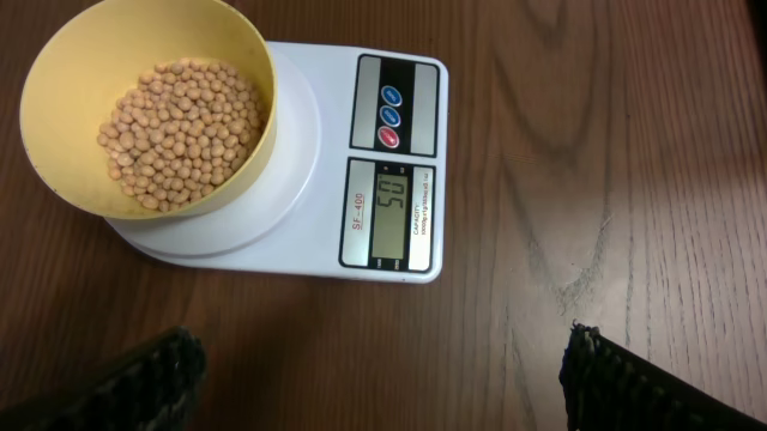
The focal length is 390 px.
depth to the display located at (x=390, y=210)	23.9 centimeters.
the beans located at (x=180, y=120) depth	21.8 centimeters.
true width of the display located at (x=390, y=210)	2.1 centimeters.
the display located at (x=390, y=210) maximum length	5.2 centimeters.
